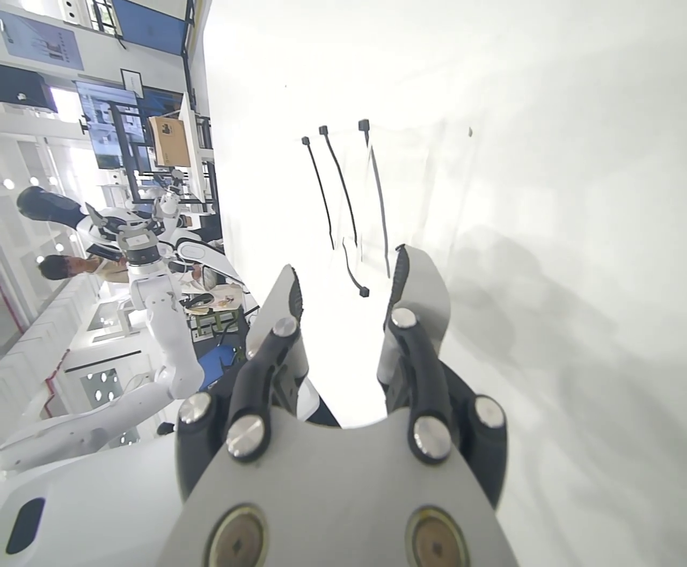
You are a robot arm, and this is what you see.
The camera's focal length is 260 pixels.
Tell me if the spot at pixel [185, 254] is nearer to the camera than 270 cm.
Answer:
Yes
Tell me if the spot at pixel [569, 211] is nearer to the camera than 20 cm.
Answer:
Yes
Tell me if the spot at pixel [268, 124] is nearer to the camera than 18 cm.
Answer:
No
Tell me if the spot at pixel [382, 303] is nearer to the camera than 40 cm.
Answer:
Yes
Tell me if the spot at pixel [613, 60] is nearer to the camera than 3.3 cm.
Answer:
No
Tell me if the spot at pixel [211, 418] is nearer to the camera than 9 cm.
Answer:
Yes
